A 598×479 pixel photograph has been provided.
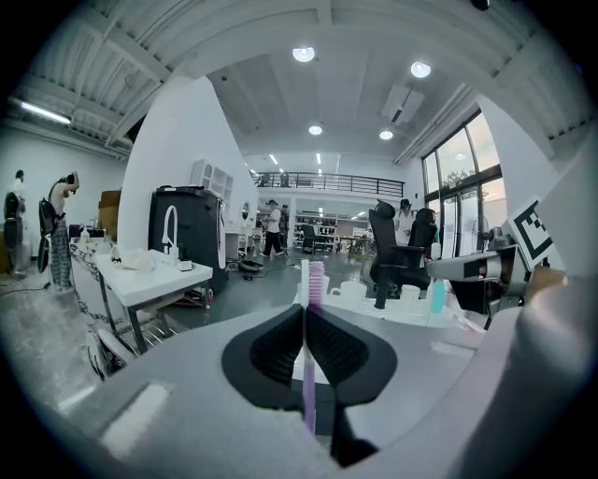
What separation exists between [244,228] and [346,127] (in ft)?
19.017

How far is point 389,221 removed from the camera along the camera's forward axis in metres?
1.378

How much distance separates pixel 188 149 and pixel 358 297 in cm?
295.6

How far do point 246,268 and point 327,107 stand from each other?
239.23 inches

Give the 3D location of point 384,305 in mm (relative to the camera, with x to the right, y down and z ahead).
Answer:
(336, 284, 488)

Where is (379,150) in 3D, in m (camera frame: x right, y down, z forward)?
(3.605, -3.912, 5.420)

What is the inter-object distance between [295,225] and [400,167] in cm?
574.3

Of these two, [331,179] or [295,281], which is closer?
[295,281]

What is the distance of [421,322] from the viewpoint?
38.2 cm

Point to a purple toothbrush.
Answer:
(313,281)

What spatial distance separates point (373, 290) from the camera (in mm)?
1828

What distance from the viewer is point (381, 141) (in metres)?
5.162

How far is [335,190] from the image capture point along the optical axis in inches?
231.65

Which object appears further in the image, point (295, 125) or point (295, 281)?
point (295, 125)

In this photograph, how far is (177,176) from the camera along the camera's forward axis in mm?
1690

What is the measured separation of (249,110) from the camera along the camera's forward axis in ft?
14.995

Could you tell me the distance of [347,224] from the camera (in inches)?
264.14

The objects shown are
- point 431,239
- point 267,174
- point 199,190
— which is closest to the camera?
point 199,190
